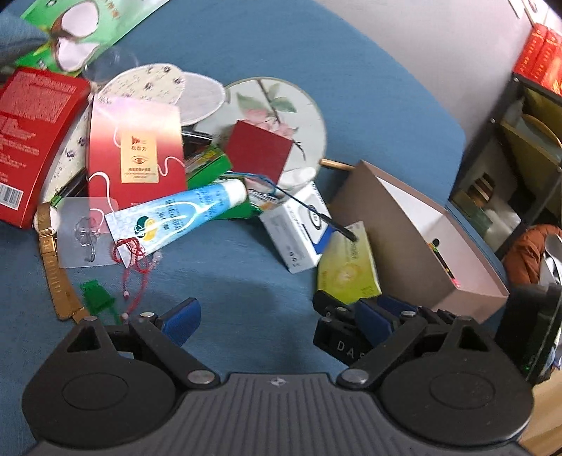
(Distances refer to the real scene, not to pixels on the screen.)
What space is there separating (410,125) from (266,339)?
1.527 feet

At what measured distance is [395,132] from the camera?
423mm

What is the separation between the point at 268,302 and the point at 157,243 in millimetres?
114

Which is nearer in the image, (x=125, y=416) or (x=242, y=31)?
(x=125, y=416)

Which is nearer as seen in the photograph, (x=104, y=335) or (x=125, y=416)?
(x=125, y=416)

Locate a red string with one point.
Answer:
(133,259)

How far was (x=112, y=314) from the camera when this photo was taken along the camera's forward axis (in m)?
0.147

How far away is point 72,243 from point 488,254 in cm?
70.5

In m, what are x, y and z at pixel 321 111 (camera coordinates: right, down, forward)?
(0.069, -0.191, 0.361)

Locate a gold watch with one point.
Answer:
[52,266]

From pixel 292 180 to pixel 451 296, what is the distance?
26.3 centimetres

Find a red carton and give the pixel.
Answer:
(31,133)

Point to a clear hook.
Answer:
[84, 231]

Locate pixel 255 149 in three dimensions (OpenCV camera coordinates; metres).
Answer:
(-0.027, -0.111, 0.319)

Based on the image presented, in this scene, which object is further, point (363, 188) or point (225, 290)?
point (363, 188)

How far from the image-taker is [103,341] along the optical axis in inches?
2.69

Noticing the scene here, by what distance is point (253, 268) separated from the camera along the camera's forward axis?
0.262 meters

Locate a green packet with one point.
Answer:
(81, 31)

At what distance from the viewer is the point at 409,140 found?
1.450 feet

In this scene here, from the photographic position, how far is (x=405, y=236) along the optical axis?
0.917 feet

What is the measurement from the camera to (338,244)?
32.4cm

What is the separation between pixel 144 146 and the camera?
0.692ft
